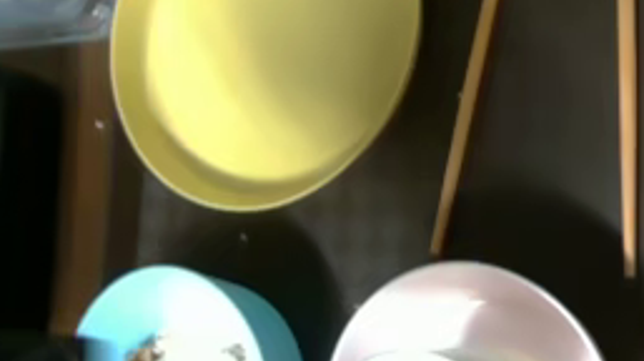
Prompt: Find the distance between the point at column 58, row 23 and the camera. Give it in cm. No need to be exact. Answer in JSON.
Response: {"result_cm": 50}

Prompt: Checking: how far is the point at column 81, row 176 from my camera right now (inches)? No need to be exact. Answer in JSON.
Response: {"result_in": 19}

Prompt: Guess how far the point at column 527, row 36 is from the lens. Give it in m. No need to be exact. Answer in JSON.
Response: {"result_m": 0.35}

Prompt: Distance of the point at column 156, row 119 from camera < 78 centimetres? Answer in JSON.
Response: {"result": true}

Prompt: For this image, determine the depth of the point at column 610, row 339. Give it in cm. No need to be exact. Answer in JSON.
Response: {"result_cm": 32}

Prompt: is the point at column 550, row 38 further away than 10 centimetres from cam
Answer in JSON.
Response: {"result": true}

